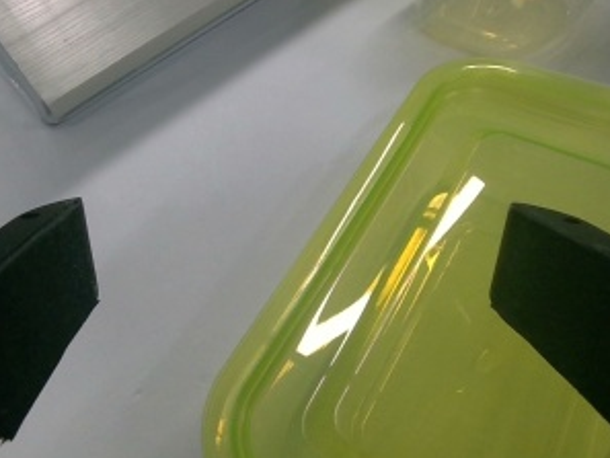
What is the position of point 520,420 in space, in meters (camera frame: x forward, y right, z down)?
(0.144, 0.066, 0.059)

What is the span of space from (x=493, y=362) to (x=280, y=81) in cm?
15.7

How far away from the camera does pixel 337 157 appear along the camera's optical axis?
19.8cm

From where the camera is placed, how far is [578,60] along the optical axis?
0.722ft

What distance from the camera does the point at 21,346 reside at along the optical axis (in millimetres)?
68

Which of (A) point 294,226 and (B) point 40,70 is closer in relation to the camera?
(A) point 294,226

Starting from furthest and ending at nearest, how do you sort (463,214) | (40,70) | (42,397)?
(40,70) → (463,214) → (42,397)

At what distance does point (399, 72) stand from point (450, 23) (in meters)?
0.045

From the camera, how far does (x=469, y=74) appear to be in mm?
219

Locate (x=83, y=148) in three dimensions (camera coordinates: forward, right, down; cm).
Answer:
(20.8, -10.9, -3.9)

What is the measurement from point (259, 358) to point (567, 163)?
14.8 cm

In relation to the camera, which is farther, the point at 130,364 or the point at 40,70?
the point at 40,70

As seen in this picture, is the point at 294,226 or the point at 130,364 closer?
the point at 130,364

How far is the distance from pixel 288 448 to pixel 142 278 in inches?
3.29

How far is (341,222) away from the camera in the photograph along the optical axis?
0.596ft

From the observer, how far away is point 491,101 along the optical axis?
21.0cm

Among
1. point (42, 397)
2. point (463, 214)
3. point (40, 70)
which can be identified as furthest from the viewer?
point (40, 70)

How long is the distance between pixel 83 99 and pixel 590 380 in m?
0.227

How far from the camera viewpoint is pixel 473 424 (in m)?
0.143

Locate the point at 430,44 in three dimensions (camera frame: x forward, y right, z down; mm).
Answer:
(231, 63, -93)

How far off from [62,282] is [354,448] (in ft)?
0.341

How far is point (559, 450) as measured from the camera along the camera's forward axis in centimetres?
14.0

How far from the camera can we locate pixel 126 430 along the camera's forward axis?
0.143 metres
